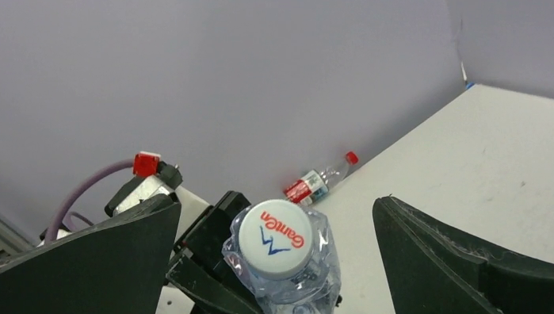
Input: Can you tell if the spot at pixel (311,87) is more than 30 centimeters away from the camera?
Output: Yes.
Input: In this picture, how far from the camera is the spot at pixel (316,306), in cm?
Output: 25.1 centimeters.
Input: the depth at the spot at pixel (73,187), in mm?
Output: 667 millimeters or so.
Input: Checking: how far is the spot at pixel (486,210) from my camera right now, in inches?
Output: The depth is 22.5 inches.
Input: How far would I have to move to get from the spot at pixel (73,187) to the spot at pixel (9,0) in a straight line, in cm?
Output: It comes to 33.0 centimeters.
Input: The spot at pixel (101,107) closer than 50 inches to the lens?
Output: Yes.
